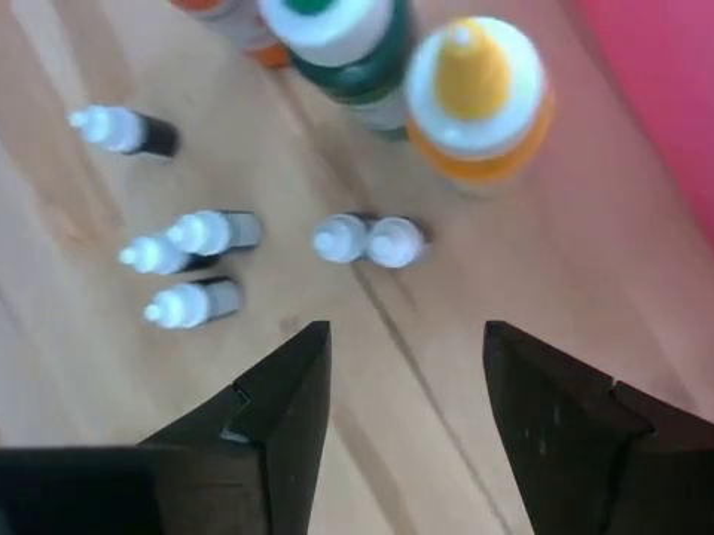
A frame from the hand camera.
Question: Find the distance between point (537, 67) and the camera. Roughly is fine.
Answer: 0.09 meters

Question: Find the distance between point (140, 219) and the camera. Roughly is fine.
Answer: 0.23 meters

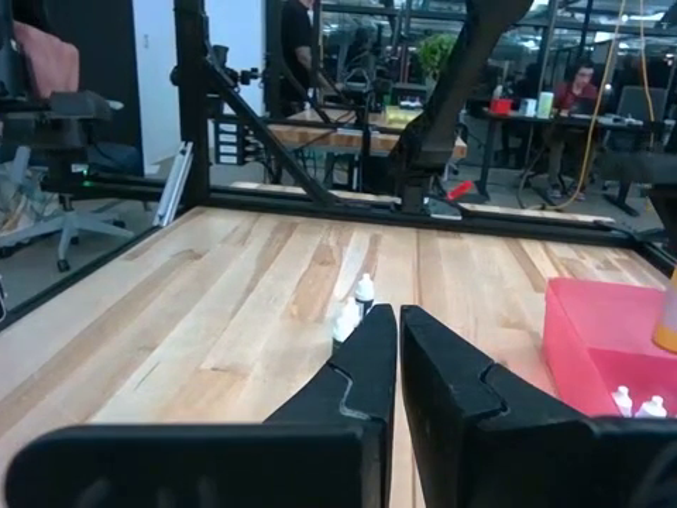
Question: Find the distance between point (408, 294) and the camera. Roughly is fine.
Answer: 0.53 meters

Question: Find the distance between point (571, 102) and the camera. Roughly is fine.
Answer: 3.58 meters

